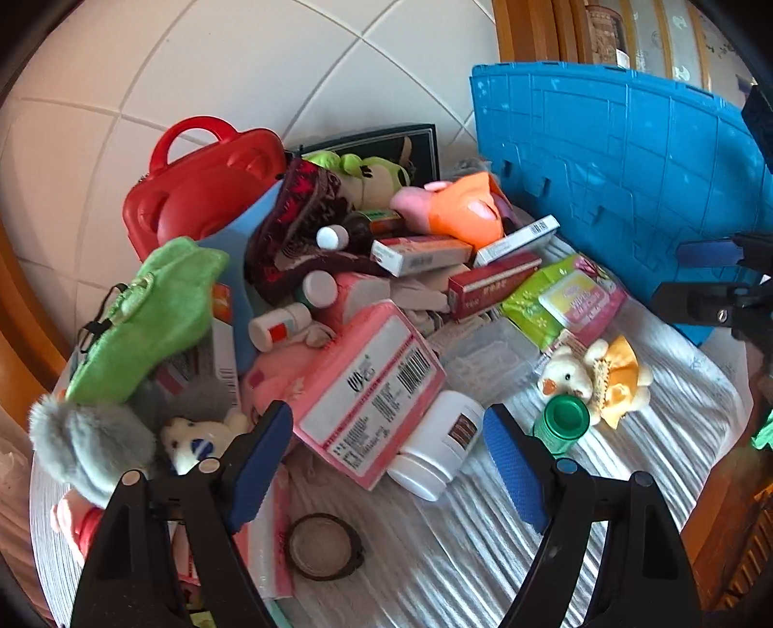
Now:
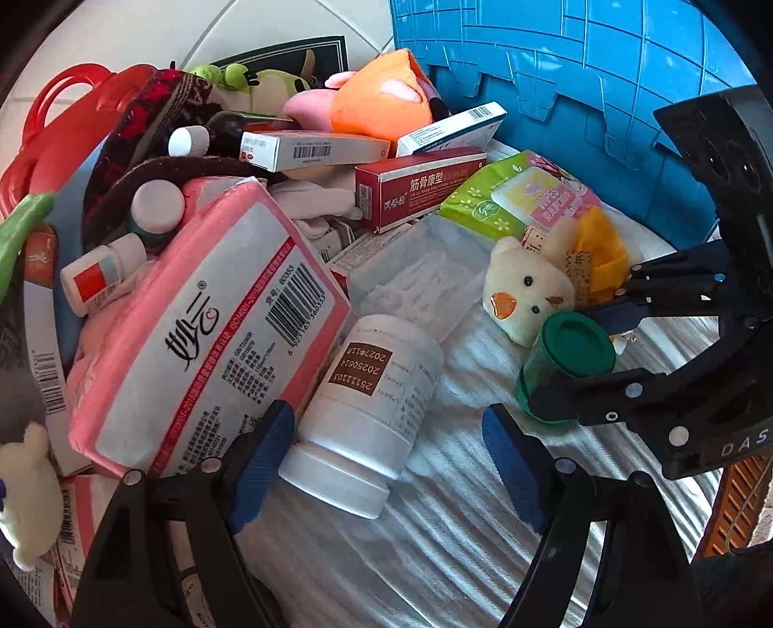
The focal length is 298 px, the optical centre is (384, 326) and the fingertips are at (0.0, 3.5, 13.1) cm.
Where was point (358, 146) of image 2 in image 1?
[450, 253]
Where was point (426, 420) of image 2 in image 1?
[475, 446]
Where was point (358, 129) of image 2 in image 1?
[449, 232]
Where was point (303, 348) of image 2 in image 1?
[416, 395]
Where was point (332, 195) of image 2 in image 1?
[433, 297]
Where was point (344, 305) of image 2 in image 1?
[442, 374]
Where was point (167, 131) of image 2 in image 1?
[309, 217]
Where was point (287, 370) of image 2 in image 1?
[407, 406]
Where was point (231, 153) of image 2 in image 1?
[364, 252]
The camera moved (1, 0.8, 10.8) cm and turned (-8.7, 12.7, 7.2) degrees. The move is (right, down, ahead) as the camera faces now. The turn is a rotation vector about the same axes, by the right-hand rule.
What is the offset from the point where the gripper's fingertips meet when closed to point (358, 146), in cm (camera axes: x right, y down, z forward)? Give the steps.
Same point in image 1: (450, 253)
Lens distortion: too large to triangulate
Depth ≈ 20.4 cm
Right of the camera ≈ -2.1 cm
Down from the camera ≈ -14.3 cm
From the fingertips = (right, down, depth) - fingertips = (-2.1, -14.3, 20.4) - (0.0, 3.5, 13.1) = (-2.1, -17.8, 7.3) cm
Between the fingers? no
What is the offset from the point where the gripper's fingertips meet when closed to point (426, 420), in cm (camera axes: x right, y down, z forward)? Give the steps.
Same point in image 1: (475, 446)
Lens distortion: too large to triangulate
Depth ≈ 13.7 cm
Right of the camera ≈ 2.0 cm
Down from the camera ≈ 4.5 cm
From the fingertips = (right, down, depth) - fingertips = (2.0, 4.5, 13.7) - (0.0, 3.5, 13.1) = (2.0, 1.0, 0.6) cm
Between the fingers? maybe
